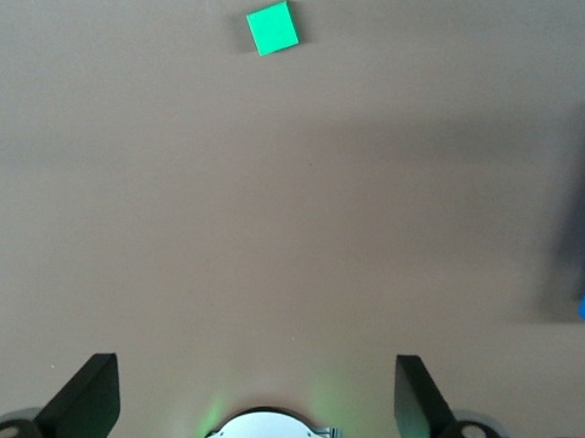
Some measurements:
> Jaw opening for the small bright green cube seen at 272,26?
To fit around the small bright green cube seen at 272,26, the fingers should spread 3.5 centimeters.
